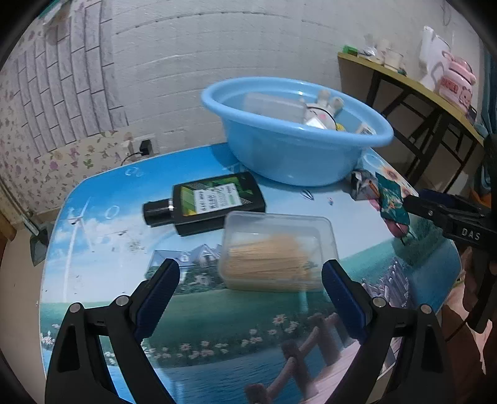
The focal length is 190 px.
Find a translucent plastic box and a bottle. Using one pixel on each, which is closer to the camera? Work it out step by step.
Translucent plastic box: pixel (270, 251), depth ≈ 14.3 cm
Bottle: pixel (199, 205), depth ≈ 17.3 cm
Compare the depths: 14.3 < 17.3
Closer: translucent plastic box
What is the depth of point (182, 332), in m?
0.12
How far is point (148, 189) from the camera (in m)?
0.22
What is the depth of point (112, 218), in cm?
18.7
